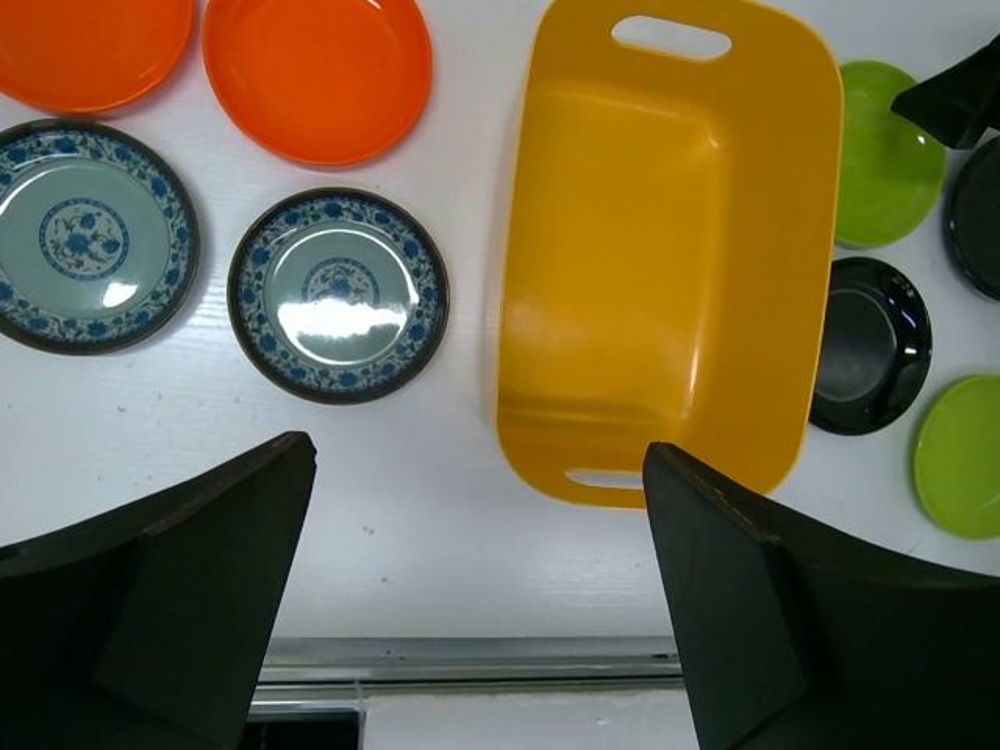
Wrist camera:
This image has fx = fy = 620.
If the image were mistakenly rotated a full 360 degrees, which side of centre would the patterned plate seen at <99, 225> land on, left or right?

left

Which border of the frame, right or left, lies furthest from the orange plate seen at <321, 78>?

right

